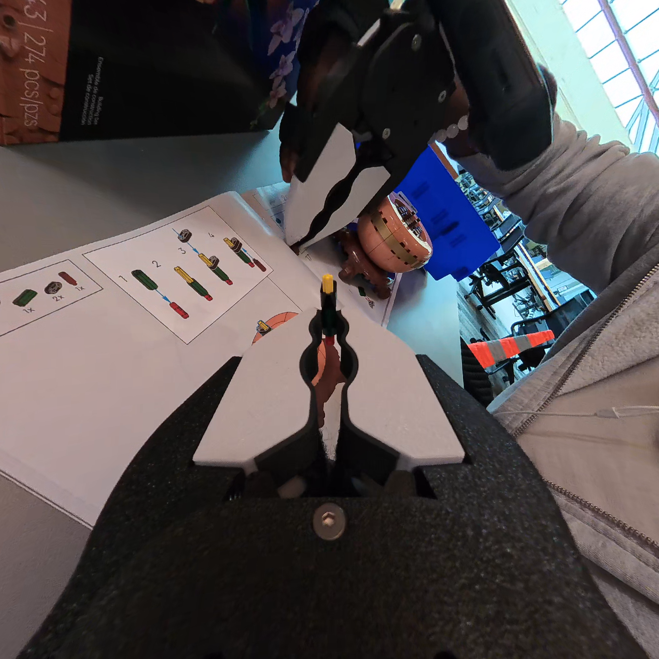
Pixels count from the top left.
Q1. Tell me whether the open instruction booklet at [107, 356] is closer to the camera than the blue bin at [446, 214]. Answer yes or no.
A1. yes

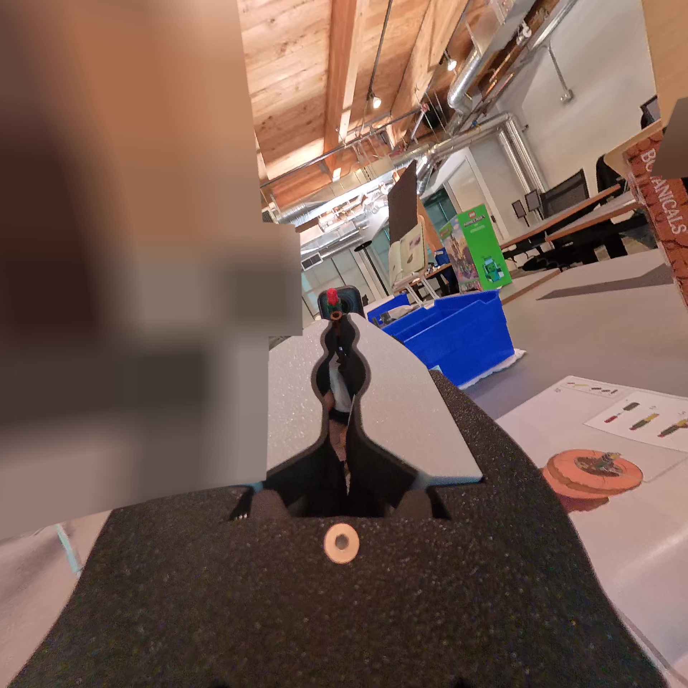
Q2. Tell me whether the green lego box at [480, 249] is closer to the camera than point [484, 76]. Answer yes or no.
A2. yes

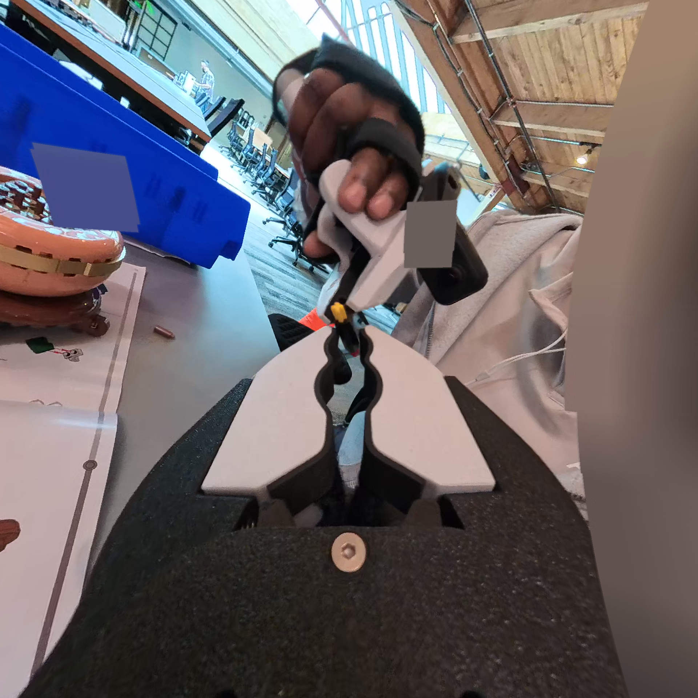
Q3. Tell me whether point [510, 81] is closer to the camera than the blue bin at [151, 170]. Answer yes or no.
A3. no

